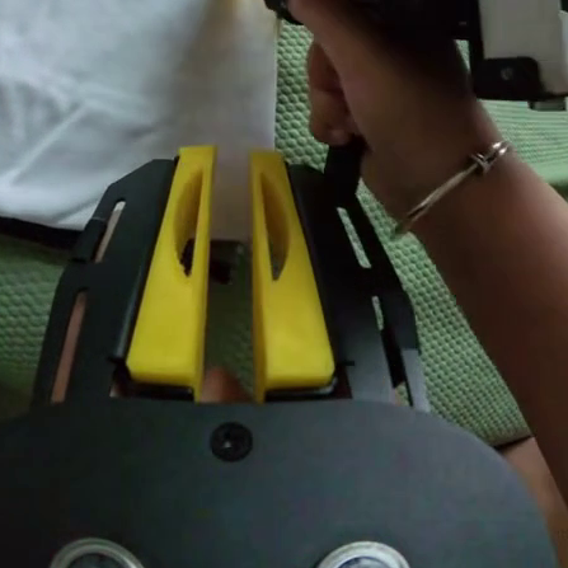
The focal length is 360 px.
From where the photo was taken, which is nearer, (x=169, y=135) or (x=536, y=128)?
(x=169, y=135)

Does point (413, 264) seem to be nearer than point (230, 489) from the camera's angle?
No

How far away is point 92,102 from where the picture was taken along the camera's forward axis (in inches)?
6.56

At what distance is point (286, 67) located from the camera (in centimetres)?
21.9

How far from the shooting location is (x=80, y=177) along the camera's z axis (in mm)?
176

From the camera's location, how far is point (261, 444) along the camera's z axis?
0.057 metres

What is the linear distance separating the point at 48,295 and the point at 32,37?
16.3 centimetres

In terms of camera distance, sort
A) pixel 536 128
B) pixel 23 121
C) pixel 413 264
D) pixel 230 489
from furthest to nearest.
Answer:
pixel 536 128 > pixel 413 264 > pixel 23 121 > pixel 230 489

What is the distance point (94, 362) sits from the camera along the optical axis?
0.218 ft

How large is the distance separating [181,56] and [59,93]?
0.265ft

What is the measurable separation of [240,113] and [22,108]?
136 mm

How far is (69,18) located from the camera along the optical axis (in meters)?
0.152

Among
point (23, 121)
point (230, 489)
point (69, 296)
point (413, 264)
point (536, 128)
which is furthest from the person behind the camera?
point (536, 128)

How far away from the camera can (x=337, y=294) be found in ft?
0.274

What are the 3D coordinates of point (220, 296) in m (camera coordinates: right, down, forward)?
(-0.037, 0.008, 0.213)

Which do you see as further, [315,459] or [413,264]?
[413,264]

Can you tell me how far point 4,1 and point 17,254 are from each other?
16.8 cm

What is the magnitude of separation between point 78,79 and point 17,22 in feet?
0.214

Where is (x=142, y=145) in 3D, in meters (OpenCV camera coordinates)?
(-0.083, -0.079, 0.187)

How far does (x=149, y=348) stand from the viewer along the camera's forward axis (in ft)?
0.231

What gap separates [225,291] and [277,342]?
0.467 feet

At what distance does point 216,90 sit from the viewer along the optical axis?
19.4 centimetres

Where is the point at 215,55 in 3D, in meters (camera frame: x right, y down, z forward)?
(-0.042, -0.143, 0.190)
